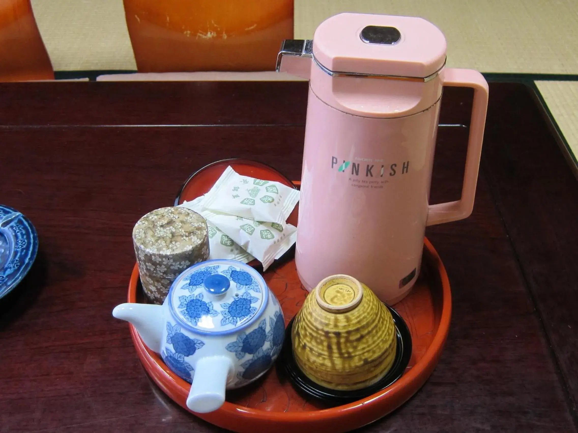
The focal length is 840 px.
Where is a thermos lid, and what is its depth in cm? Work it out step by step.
Location: (379, 45)
Opposite edges: (314, 42), (444, 50)
Span in pixels = √((444 − 314)² + (50 − 42)²) = 130 px
True span ≈ 10.6 cm
Depth = focal length × true span / span in pixels = 840 × 10.6 / 130 = 68.5 cm
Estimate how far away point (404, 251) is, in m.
0.803
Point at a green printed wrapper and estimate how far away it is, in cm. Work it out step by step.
Location: (251, 198)
Opposite edges: (208, 192), (296, 204)
Span in pixels = √((296 − 208)² + (204 − 192)²) = 89 px
True span ≈ 9.7 cm
Depth = focal length × true span / span in pixels = 840 × 9.7 / 89 = 91.6 cm
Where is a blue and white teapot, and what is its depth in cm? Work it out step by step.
Location: (213, 329)
Opposite edges: (114, 316), (284, 327)
Span in pixels = √((284 − 114)² + (327 − 316)²) = 170 px
True span ≈ 14.6 cm
Depth = focal length × true span / span in pixels = 840 × 14.6 / 170 = 72.1 cm
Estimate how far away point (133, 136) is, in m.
1.063
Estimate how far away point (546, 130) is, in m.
1.076
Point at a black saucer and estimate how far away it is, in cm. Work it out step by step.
Location: (355, 394)
Opposite edges: (291, 380), (410, 355)
Span in pixels = √((410 − 291)² + (380 − 355)²) = 122 px
True span ≈ 11.0 cm
Depth = focal length × true span / span in pixels = 840 × 11.0 / 122 = 75.7 cm
